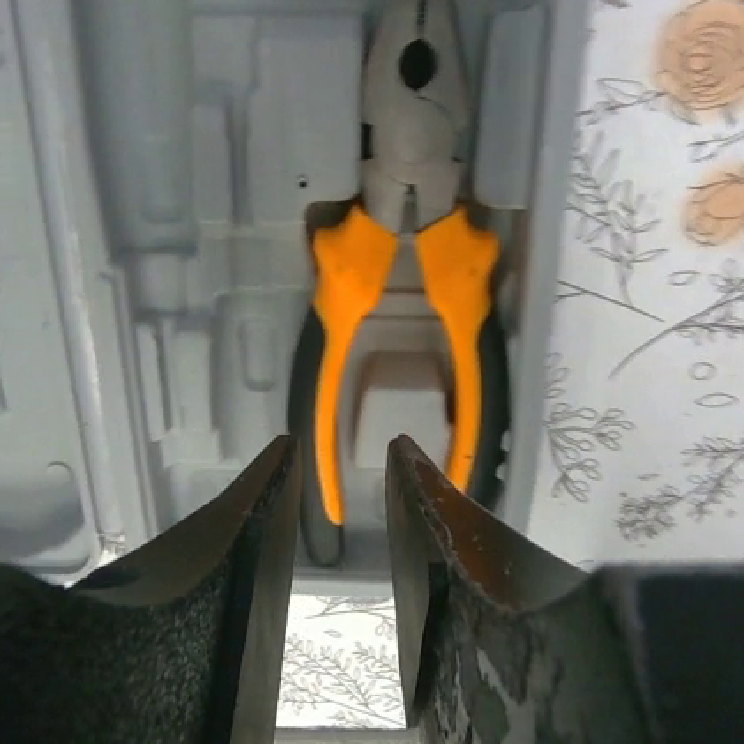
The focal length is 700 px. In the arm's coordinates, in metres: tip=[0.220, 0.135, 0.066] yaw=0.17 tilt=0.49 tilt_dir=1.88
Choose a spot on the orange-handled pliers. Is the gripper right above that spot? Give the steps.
Orange-handled pliers: pixel (416, 96)
Going straight down, the gripper lands at: (357, 362)
Offset right in the image ≈ 0.014 m
Offset up in the image ≈ 0.071 m
Image right, in the arm's axes = (cos(yaw), sin(yaw)) = (cos(0.17), sin(0.17)) = (0.986, 0.169)
Image up, in the arm's axes = (-sin(yaw), cos(yaw)) = (-0.169, 0.986)
Move = offset right * image right + offset up * image up = 0.014 * (0.986, 0.169) + 0.071 * (-0.169, 0.986) = (0.002, 0.072) m
New position = tip + move = (0.220, 0.135) + (0.002, 0.072) = (0.222, 0.207) m
Length of the move = sqrt(0.002^2 + 0.072^2) = 0.072 m
Lined up (within 0.02 m)? 0.072 >= 0.02, so no
